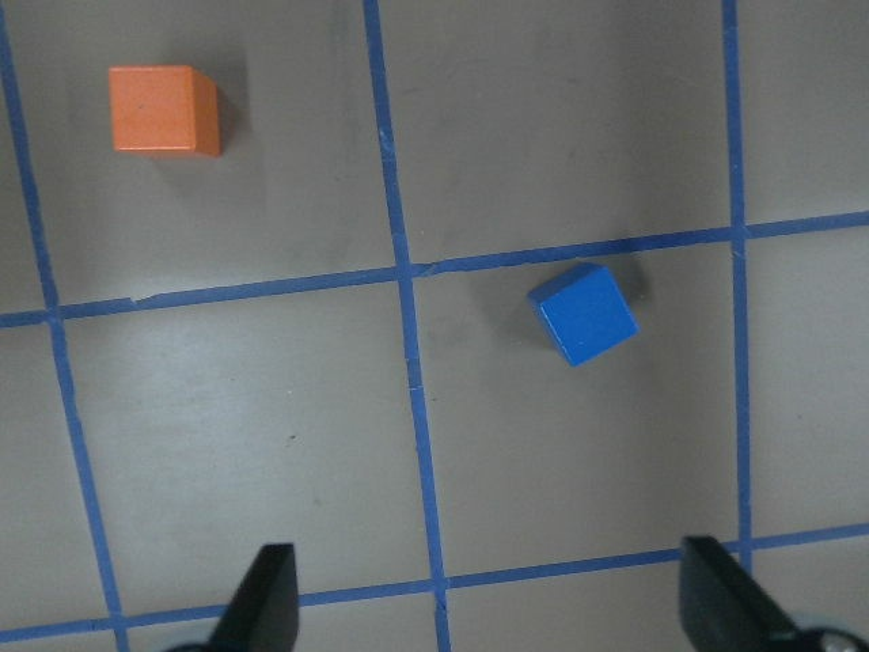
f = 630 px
**Question:** I'm curious how wide the blue block is.
A: 0.01 m B: 0.05 m C: 0.03 m
**Answer:** B

**Question:** How much distance separates the camera from the blue block?
A: 0.40 m B: 0.85 m C: 1.82 m D: 3.89 m
**Answer:** A

